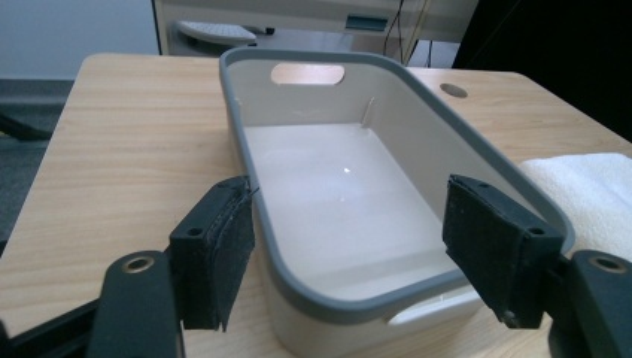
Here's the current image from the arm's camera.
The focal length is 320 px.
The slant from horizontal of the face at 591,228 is 38°.
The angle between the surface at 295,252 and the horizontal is 1°.
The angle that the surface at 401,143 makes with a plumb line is 4°.
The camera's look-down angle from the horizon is 41°.
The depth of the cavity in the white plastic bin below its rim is 8.8 cm.
